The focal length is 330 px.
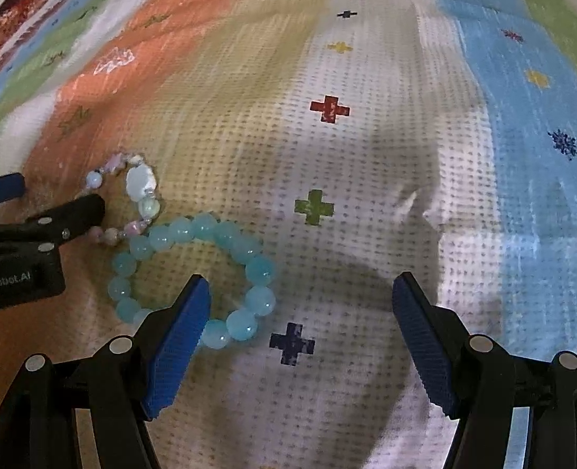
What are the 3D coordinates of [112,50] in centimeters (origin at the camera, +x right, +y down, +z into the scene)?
(-16.5, -16.3, 23.1)

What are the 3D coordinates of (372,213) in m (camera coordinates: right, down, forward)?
(0.035, -0.008, 0.130)

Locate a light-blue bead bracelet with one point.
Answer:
(260,270)

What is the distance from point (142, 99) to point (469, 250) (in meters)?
0.210

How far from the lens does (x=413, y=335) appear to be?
92mm

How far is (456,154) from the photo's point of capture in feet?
0.441

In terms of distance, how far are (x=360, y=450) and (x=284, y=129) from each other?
0.478ft

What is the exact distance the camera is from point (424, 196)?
12.9 cm

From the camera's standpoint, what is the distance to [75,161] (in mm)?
177

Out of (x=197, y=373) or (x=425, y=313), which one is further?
(x=197, y=373)

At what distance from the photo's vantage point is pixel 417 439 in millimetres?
93

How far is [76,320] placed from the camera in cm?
13.1

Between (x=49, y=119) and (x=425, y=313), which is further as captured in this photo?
(x=49, y=119)

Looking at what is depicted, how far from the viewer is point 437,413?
95 millimetres

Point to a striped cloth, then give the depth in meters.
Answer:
(360,151), 0.144 meters

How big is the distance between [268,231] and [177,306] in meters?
0.053

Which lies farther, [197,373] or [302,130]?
[302,130]

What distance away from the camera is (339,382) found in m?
0.107

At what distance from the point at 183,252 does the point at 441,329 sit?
0.106 m
